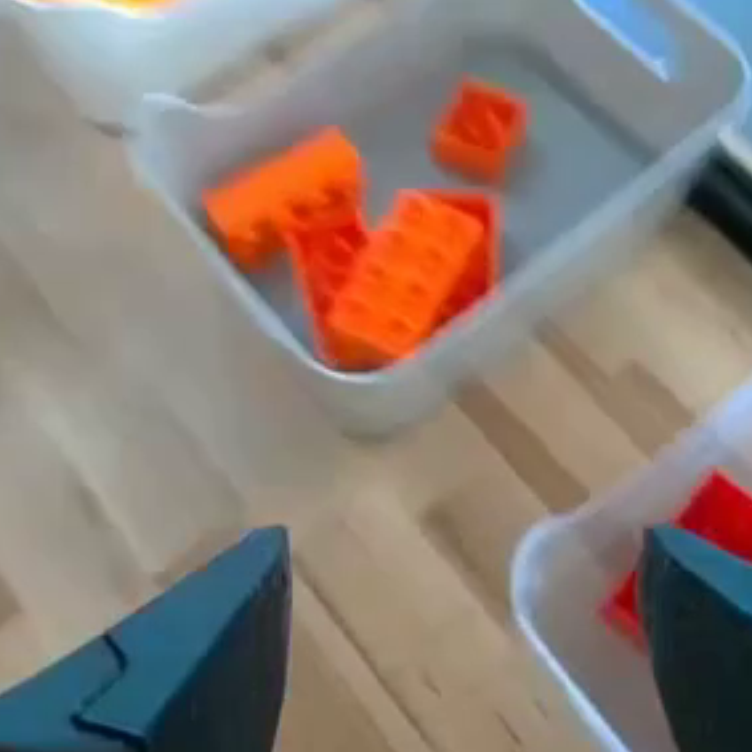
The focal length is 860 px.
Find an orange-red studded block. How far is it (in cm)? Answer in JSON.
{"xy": [479, 128], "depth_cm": 37.1}
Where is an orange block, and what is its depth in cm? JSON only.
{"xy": [410, 269], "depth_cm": 32.3}
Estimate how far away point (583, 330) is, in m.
0.356
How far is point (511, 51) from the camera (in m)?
0.399
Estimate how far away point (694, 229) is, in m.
0.373
